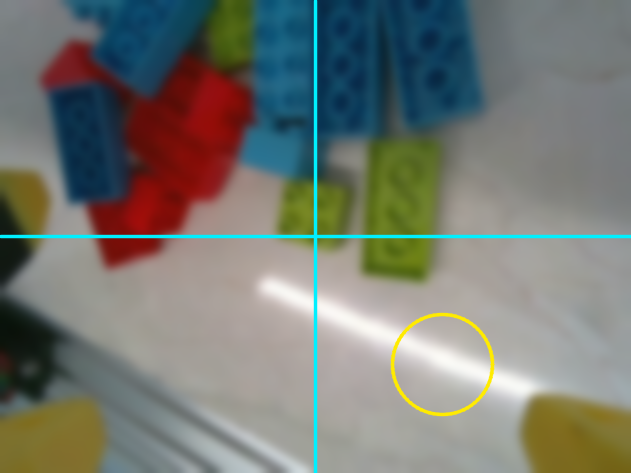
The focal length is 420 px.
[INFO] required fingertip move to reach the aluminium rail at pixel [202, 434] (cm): left: 7.2, down: 16.4, forward: 13.8
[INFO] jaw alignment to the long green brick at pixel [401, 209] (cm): right: 4.4, up: 0.6
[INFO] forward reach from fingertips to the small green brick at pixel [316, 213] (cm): 12.6
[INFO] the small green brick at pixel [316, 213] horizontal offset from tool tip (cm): right: 0.4
